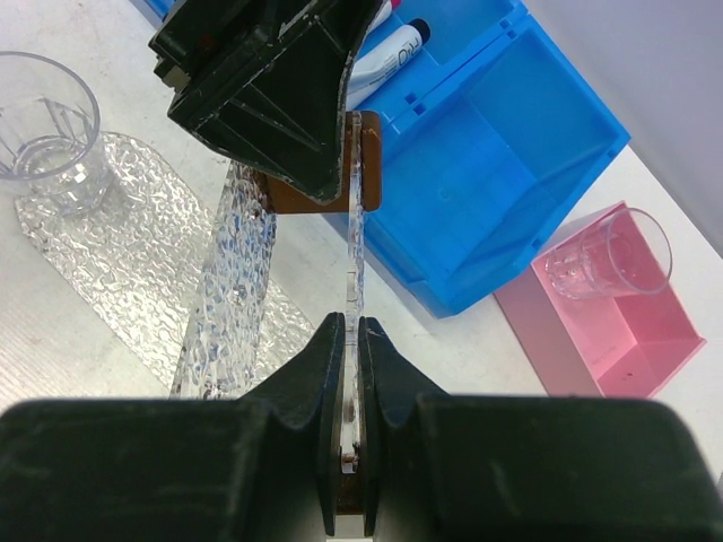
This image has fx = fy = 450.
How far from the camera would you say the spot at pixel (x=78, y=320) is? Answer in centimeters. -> 33.0
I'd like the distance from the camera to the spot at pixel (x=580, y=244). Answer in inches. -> 16.9
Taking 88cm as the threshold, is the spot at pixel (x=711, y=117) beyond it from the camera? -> nope
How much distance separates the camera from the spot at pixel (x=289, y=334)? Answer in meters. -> 0.380
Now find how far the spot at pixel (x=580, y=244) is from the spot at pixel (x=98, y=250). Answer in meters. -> 0.425
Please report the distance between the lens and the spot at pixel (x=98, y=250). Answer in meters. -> 0.343
